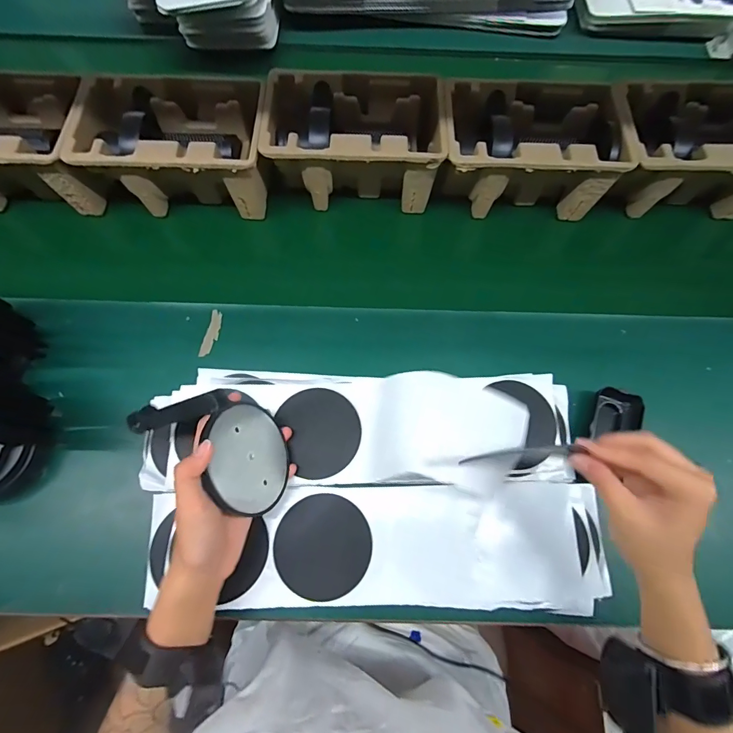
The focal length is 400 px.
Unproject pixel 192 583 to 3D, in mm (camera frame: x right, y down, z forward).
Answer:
(-132, 164, 302)

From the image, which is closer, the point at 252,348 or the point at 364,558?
the point at 364,558

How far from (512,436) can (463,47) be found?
2.374 ft

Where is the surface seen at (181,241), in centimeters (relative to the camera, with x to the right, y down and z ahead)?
(-28.3, -19.2, 61.1)

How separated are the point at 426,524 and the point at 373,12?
33.02 inches

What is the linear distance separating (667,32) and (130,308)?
0.999 meters

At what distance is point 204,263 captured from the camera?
65.0cm

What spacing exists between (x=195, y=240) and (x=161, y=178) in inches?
4.63

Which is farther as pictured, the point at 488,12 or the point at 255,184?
the point at 488,12

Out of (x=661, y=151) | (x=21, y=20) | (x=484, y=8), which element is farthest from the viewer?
(x=21, y=20)

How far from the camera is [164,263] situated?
2.068 ft

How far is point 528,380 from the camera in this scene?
44.7 centimetres

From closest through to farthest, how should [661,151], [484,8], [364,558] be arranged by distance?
1. [364,558]
2. [661,151]
3. [484,8]

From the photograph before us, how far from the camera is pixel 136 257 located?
2.027ft

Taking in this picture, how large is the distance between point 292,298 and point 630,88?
0.578 metres

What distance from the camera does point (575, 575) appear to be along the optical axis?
1.278 ft

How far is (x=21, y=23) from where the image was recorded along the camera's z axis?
1.105 metres

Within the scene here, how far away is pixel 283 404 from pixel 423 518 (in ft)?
0.622

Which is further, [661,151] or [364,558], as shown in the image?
[661,151]

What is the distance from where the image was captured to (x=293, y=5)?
2.209ft

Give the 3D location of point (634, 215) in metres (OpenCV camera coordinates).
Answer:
(0.390, -0.220, 0.579)

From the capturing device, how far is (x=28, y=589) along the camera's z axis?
1.315 ft

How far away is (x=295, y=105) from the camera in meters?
0.528
